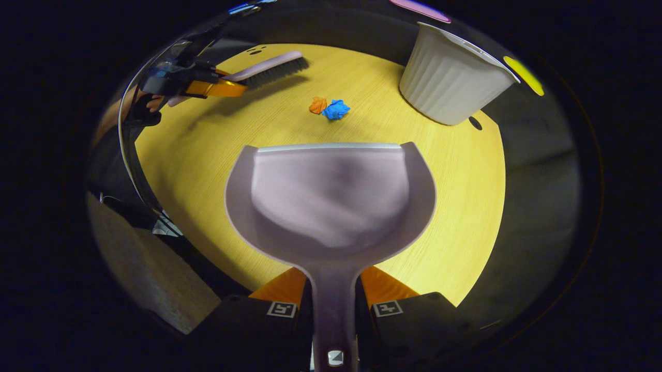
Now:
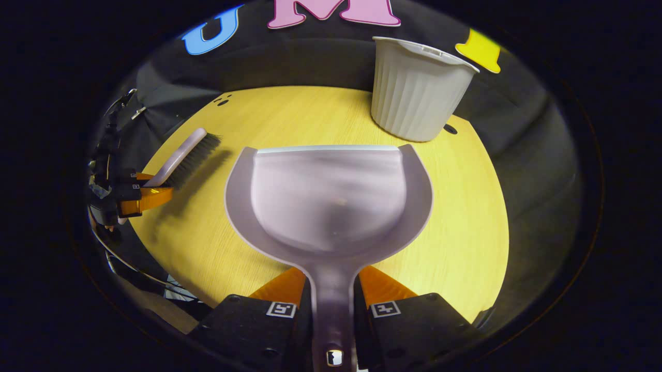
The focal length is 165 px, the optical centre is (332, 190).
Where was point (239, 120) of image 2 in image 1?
hidden
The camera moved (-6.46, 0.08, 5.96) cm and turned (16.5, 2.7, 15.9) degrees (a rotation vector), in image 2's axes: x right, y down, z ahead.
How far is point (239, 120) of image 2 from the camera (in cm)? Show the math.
Match in image 1: hidden, so can't triangulate
Depth by eye ≈ 35.4 cm
